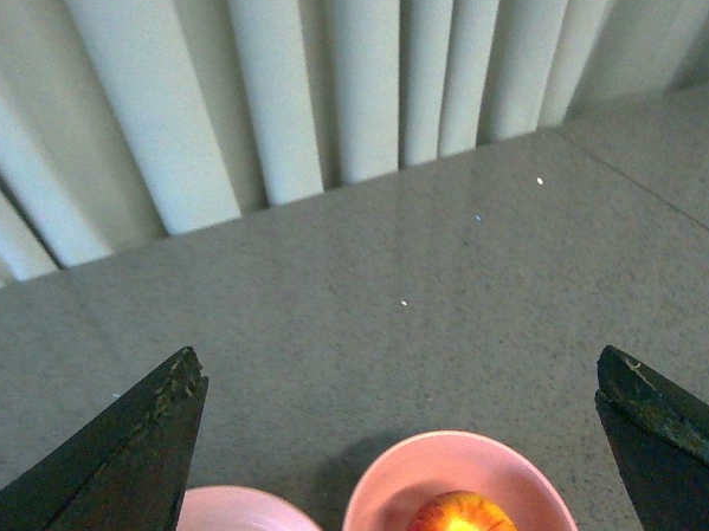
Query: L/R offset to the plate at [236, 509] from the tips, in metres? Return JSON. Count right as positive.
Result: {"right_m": -0.080}
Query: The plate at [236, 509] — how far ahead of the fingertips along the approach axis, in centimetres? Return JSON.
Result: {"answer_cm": 10.2}
